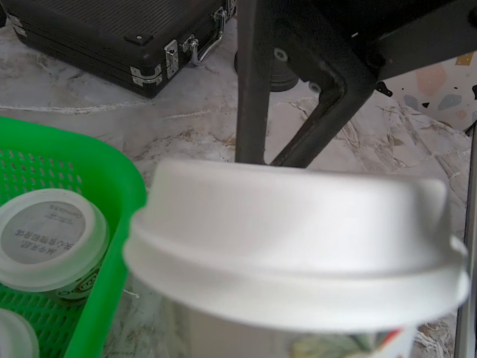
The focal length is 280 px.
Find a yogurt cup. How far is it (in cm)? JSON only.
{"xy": [46, 238], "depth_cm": 19.6}
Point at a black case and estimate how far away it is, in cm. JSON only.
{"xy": [130, 9], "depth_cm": 38.4}
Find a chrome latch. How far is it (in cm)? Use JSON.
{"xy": [173, 59], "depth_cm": 39.0}
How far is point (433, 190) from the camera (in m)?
0.044
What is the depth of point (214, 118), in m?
0.399
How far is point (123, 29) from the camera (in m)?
0.356
